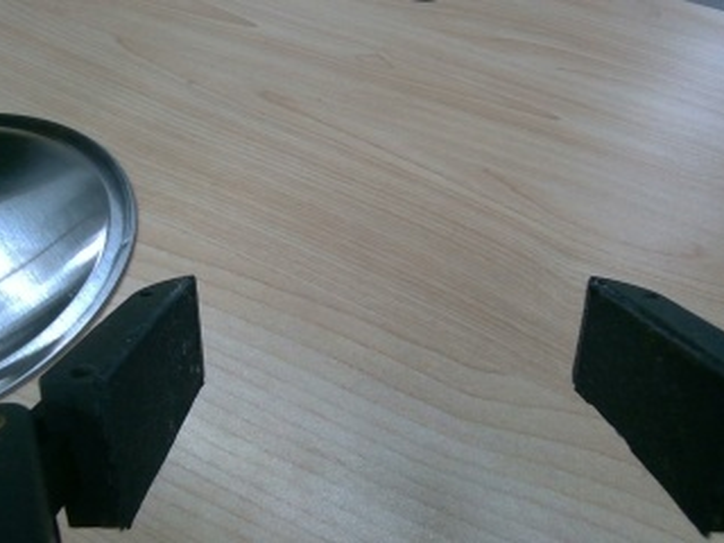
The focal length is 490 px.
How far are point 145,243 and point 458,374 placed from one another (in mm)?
121

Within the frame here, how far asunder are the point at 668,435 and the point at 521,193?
0.15m

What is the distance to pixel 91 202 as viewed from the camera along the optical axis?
7.24 inches

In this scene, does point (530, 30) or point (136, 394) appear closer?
point (136, 394)

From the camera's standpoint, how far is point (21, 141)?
0.646 ft

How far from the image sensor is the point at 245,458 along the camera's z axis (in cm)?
13.9

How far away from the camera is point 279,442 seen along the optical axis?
0.14m

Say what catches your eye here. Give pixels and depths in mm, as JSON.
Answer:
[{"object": "dish", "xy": [80, 216], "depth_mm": 180}]

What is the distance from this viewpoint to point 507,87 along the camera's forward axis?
26.1cm

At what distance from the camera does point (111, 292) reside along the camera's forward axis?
0.537 ft

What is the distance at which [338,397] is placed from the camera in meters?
0.15

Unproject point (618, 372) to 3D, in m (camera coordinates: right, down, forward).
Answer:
(0.045, 0.018, 0.088)

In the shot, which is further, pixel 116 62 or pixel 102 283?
pixel 116 62

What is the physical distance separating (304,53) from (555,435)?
0.22 meters

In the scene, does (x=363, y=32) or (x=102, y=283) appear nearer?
(x=102, y=283)

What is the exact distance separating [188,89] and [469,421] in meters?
0.20

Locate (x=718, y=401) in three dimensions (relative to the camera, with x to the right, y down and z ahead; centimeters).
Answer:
(4.8, 1.8, 6.7)

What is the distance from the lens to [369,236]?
19.1 cm
